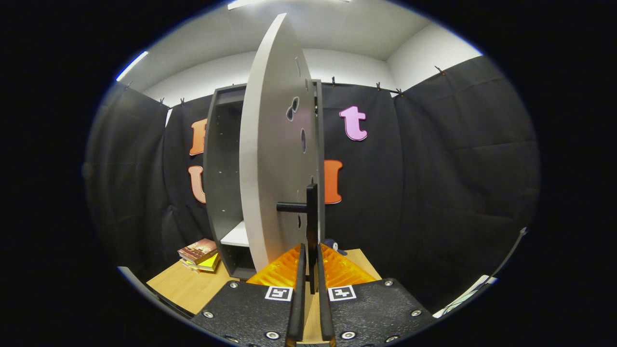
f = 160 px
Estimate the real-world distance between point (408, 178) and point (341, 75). Around 109.9 cm
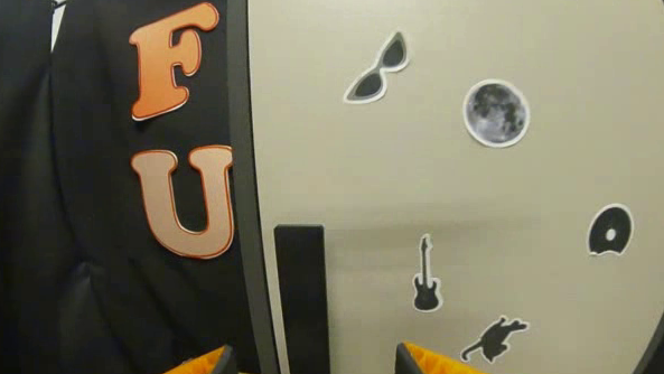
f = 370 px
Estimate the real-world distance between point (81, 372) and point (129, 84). Around 109.8 cm
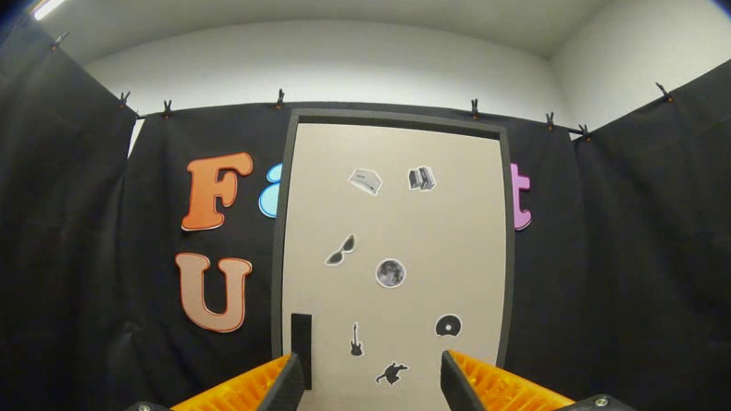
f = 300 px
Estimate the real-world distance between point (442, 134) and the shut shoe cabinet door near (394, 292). Around 32.0 cm
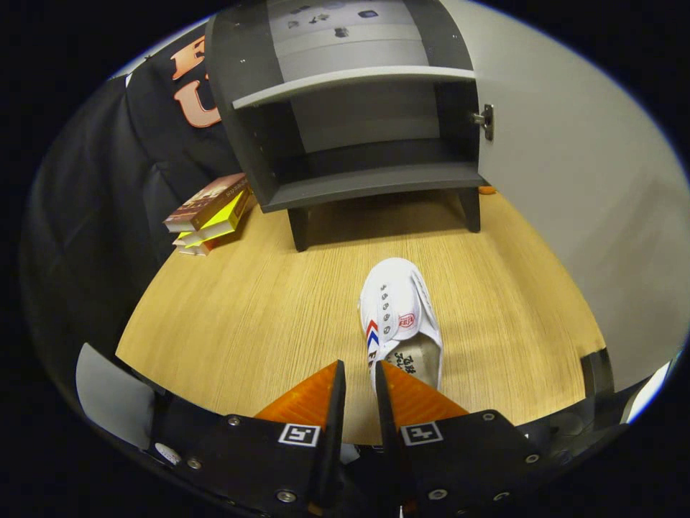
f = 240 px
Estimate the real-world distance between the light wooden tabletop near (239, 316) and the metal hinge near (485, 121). Around 51.1 cm
